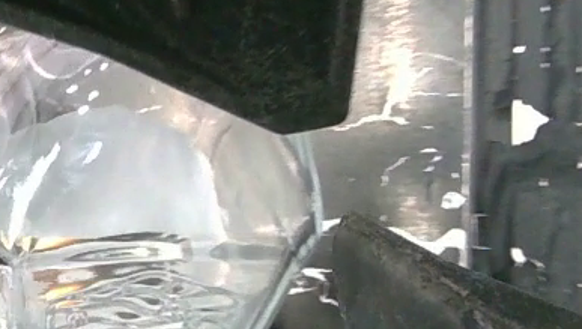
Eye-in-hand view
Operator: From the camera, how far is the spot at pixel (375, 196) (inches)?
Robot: 10.2
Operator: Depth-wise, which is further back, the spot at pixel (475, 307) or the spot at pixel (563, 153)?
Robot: spot at pixel (563, 153)
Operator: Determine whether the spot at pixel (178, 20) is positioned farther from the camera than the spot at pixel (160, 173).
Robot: no
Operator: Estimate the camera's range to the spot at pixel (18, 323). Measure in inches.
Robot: 4.6
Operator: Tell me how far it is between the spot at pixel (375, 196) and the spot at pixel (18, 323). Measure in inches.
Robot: 6.5
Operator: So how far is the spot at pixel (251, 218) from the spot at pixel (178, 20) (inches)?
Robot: 2.0
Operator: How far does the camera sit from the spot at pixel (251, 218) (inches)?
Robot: 4.8
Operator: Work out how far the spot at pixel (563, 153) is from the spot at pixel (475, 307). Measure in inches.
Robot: 6.3
